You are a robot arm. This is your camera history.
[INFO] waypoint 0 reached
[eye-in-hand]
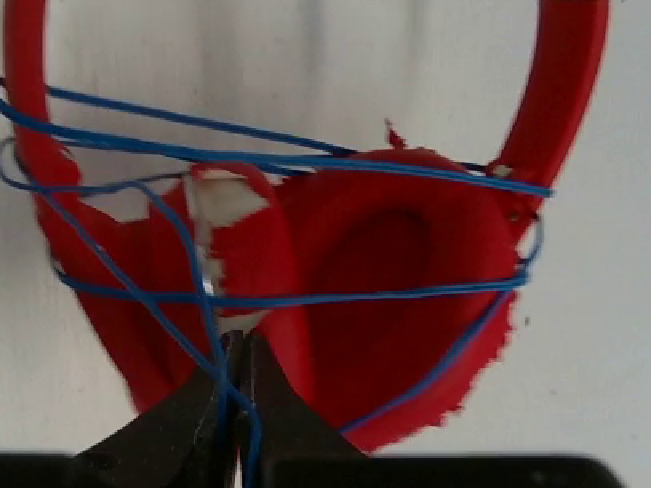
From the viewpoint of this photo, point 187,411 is 0.091 m away.
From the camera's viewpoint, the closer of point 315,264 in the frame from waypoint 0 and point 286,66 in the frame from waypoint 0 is point 315,264 in the frame from waypoint 0.
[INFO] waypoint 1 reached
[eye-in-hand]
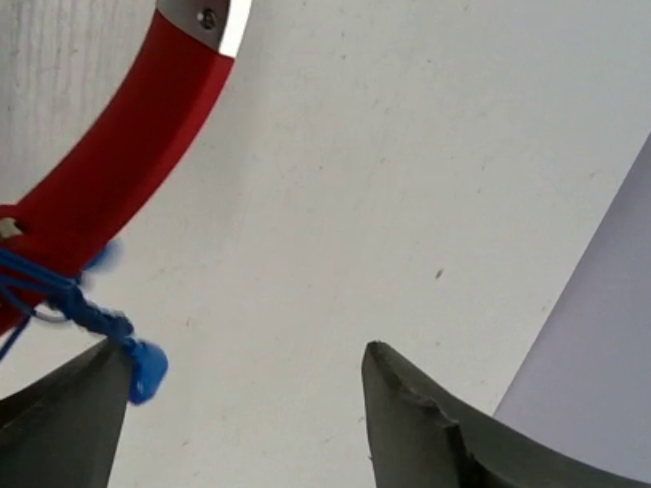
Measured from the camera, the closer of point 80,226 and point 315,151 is point 80,226.
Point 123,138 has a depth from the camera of 0.115 m.
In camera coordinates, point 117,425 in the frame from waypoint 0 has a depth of 0.289 m.
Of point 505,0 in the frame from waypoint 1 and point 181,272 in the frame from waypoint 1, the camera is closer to point 181,272 in the frame from waypoint 1.
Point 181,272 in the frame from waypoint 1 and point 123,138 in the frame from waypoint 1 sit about 0.126 m from each other.
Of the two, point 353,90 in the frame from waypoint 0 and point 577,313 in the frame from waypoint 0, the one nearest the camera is point 353,90 in the frame from waypoint 0.
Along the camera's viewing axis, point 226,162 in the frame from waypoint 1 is 0.225 m out.
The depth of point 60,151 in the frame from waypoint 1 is 0.178 m.
